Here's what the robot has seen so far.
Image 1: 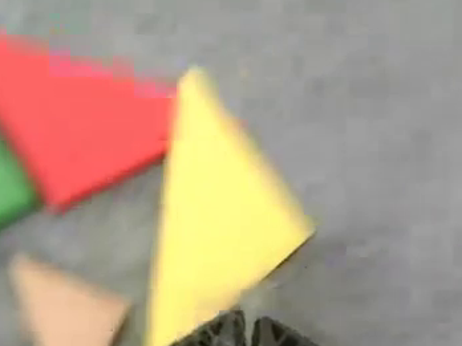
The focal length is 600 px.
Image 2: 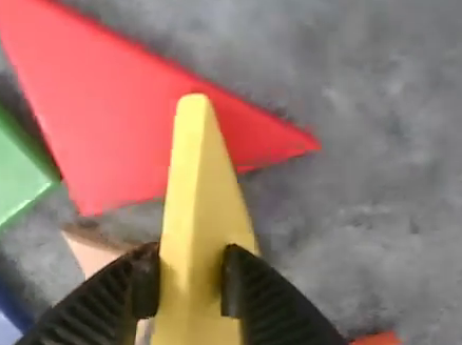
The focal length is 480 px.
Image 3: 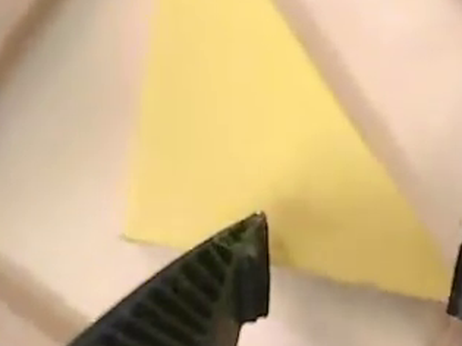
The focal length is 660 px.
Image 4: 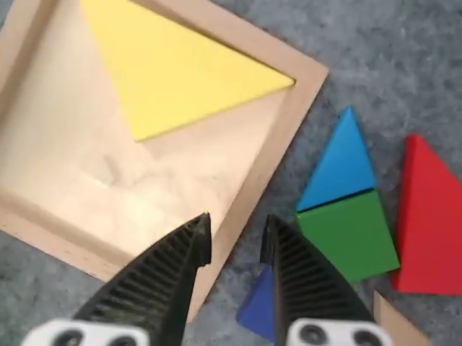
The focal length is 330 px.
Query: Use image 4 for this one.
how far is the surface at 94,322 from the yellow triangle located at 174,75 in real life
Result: As the crow flies, the yellow triangle located at 174,75 to the surface at 94,322 is 9.2 centimeters.
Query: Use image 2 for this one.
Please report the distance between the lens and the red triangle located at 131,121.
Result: The red triangle located at 131,121 has a depth from the camera of 11.7 centimeters.
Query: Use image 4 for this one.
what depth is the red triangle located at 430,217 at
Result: The camera's distance to the red triangle located at 430,217 comes out to 13.5 centimeters.
